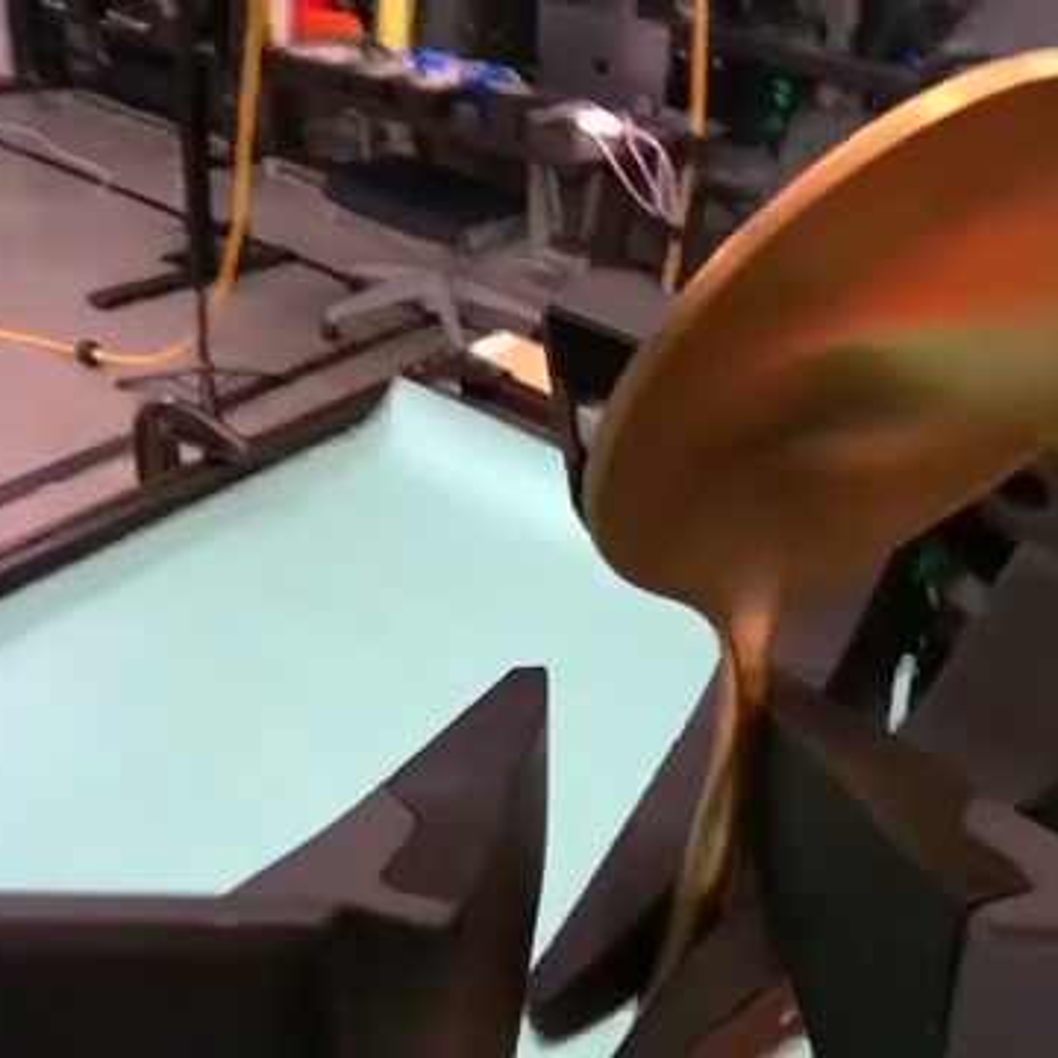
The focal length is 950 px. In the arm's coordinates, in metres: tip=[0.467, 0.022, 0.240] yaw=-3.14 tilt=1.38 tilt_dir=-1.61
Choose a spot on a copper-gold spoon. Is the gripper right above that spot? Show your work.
Copper-gold spoon: pixel (894, 324)
Spot straight below the gripper: (639, 704)
Offset right in the image ~ 0.013 m
Offset up in the image ~ 0.003 m
Image right, in the arm's axes = (cos(yaw), sin(yaw)) = (cos(-3.14), sin(-3.14)) = (-1.000, -0.002)
Image up, in the arm's axes = (-sin(yaw), cos(yaw)) = (0.002, -1.000)
Move = offset right * image right + offset up * image up = 0.013 * (-1.000, -0.002) + 0.003 * (0.002, -1.000) = (-0.013, -0.003) m
Goal = tip + move = (0.467, 0.022) + (-0.013, -0.003) = (0.454, 0.019) m
Length of the move = sqrt((-0.013)**2 + (-0.003)**2) = 0.013 m
Lined up (within 0.02 m)? 0.013 < 0.02, so yes
